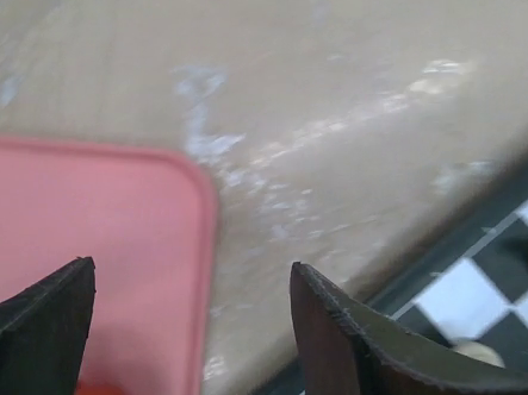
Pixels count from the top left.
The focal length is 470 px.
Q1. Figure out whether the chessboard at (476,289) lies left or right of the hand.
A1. Right

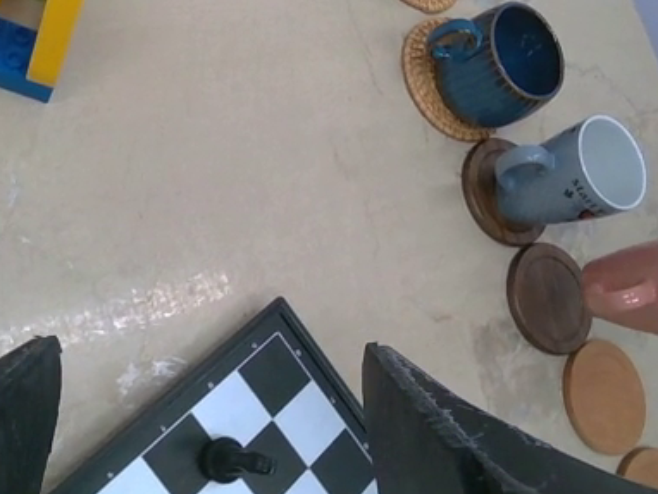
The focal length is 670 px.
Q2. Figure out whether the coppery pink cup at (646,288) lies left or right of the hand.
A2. Right

